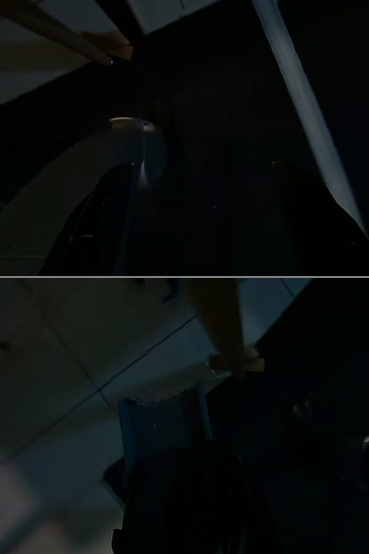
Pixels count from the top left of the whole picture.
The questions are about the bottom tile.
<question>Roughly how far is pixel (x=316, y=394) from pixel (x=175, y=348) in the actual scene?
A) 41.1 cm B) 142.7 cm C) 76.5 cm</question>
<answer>A) 41.1 cm</answer>
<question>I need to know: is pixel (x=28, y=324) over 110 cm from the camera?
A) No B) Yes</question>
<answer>A) No</answer>
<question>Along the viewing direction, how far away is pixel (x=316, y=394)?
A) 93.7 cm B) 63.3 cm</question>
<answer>B) 63.3 cm</answer>
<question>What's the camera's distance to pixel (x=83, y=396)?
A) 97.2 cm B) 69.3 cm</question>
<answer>B) 69.3 cm</answer>
